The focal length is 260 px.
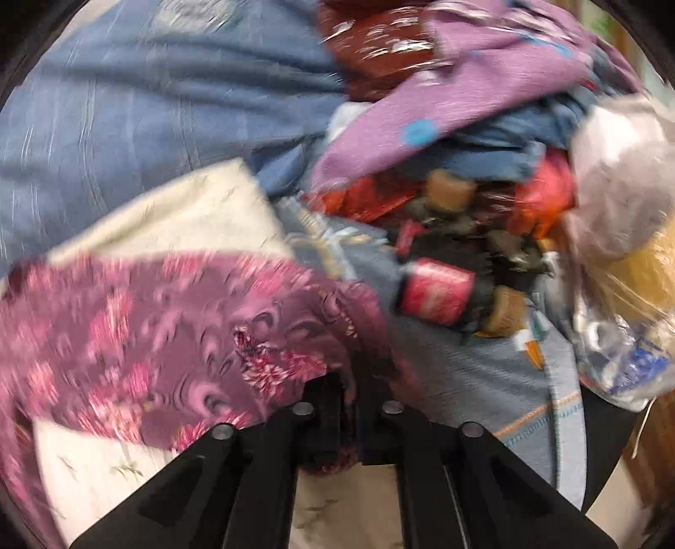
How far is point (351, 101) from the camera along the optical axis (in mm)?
270

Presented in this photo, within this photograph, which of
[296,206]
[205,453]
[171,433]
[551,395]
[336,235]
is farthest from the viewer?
[296,206]

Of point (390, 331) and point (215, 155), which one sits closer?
point (390, 331)

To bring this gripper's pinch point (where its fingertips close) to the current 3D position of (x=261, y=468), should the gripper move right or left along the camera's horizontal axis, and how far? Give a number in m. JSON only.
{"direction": "left", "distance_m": 0.021}

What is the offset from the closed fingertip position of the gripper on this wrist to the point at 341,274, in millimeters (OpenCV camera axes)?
(0, -47, 67)

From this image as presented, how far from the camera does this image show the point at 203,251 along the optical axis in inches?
7.44

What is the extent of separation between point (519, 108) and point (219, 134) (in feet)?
1.042

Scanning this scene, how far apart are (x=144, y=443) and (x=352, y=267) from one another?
0.186m

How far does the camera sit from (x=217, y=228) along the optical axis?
213mm

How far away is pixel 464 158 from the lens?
0.156m

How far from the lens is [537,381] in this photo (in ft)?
0.416

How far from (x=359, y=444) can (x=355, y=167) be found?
183 mm

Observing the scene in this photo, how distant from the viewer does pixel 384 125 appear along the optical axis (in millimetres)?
164

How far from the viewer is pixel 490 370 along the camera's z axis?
135 mm

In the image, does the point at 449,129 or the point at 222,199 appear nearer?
the point at 449,129

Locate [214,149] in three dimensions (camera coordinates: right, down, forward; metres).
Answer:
(-0.157, -0.174, 0.264)

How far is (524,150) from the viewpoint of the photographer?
13.5 centimetres

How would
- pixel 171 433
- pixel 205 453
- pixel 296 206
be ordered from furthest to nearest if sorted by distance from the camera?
pixel 296 206
pixel 171 433
pixel 205 453

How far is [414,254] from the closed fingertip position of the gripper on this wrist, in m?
0.075

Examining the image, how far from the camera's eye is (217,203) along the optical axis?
248 mm

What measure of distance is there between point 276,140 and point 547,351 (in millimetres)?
362

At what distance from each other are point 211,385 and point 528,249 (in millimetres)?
218

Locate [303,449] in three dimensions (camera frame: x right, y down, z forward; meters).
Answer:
(-0.011, 0.048, 0.067)

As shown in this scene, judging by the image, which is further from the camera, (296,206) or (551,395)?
(296,206)

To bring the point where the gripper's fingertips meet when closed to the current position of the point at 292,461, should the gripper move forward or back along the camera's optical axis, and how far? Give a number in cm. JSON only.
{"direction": "back", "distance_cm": 7.0}

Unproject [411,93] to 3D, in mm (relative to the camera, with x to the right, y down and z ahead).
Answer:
(57, -157, 159)
